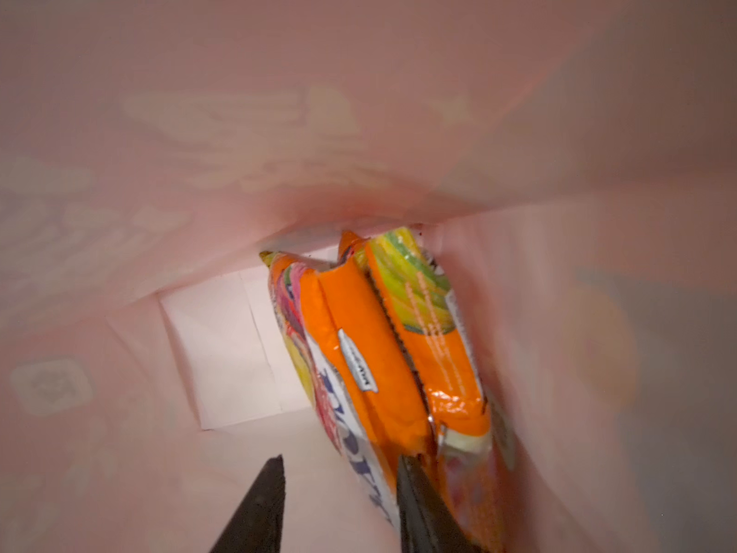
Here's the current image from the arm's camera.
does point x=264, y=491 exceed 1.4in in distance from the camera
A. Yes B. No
A
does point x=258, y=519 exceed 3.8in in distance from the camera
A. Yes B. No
B
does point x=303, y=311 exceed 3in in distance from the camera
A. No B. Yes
B
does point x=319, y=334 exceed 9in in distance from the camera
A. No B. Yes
A
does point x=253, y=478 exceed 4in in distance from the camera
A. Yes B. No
A
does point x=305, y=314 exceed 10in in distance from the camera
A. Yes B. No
B
